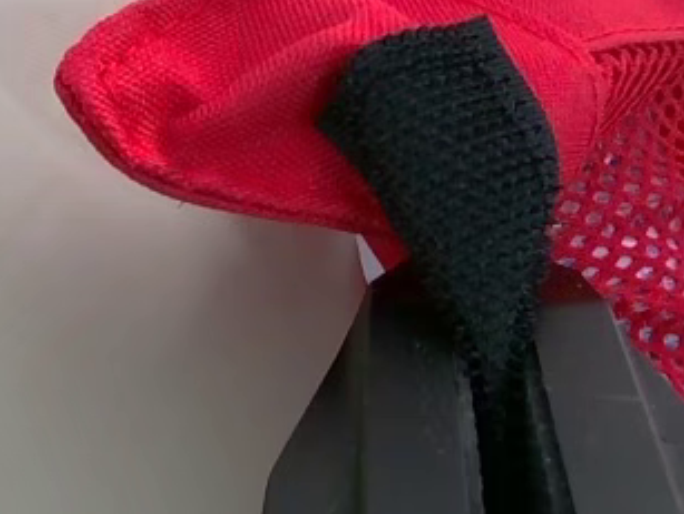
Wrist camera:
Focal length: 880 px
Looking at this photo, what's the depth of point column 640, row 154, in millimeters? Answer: 113 mm from the camera.
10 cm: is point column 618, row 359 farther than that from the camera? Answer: No.
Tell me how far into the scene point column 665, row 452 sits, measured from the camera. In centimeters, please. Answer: Close to 6.2 cm.
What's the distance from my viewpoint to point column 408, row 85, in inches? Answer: Roughly 2.9 in.
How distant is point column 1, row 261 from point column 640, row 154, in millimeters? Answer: Roughly 79 mm.
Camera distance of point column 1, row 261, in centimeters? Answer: Depth: 8.9 cm.
